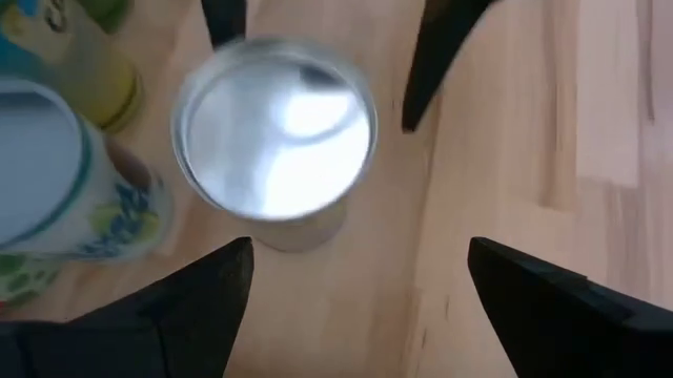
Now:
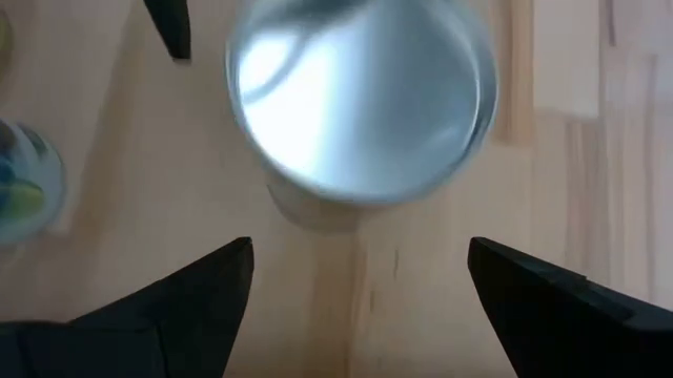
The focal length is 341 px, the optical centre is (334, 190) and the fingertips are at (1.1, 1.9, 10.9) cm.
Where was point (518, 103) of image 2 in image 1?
[562, 171]
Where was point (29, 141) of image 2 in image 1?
[156, 179]
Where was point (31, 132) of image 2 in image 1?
[155, 172]
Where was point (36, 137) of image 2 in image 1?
[158, 176]
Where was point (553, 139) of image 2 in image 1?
[594, 204]
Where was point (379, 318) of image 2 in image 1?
[429, 352]
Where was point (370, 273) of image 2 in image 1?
[423, 312]
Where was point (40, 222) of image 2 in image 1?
[150, 245]
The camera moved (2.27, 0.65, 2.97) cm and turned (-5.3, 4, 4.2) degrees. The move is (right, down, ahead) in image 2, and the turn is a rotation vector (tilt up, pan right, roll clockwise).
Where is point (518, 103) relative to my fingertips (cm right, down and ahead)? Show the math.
In image 1: (562, 171)
Lens distortion: small
With the camera's turn undone = (562, 171) rotated by (5.3, -4, -4.2) degrees = (528, 125)
Parallax in y = 125 - 103 = 22 px
Pixels from centre = 125 - 190 = -65 px
Depth = (focal length * move down - pixels from centre * move ahead) / parallax = (341 * 0.65 - (-65) * 2.97) / 22 = (221.65 - (-193.05)) / 22 = 414.7 / 22 = 18.8 cm
Right of the camera = (x - centre x) * depth / focal length = (518 - 334) * 18.8 / 341 = 10.1 cm
Down from the camera = (y - centre y) * depth / focal length = (103 - 190) * 18.8 / 341 = -4.8 cm
Offset = (right, down, depth) - fingertips = (10.1, -4.8, 18.8) - (1.1, 1.9, 10.9) = (9.0, -6.7, 7.9) cm
Would closing now pinch that exact spot? no
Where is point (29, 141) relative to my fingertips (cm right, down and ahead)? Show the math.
In image 1: (156, 179)
Lens distortion: small
With the camera's turn undone = (156, 179) rotated by (5.3, -4, -4.2) degrees = (122, 161)
Parallax in x = 122 - 29 = 93 px
Pixels from centre = 122 - 334 = -212 px
Depth = (focal length * move right - pixels from centre * move ahead) / parallax = (341 * 2.27 - (-212) * 2.97) / 93 = (774.07 - (-629.64)) / 93 = 1403.71 / 93 = 15.1 cm
Right of the camera ≈ -13.7 cm
Down from the camera ≈ -2.2 cm
Offset = (right, down, depth) - fingertips = (-13.7, -2.2, 15.1) - (1.1, 1.9, 10.9) = (-14.8, -4.1, 4.2) cm
Would closing now pinch that exact spot? no
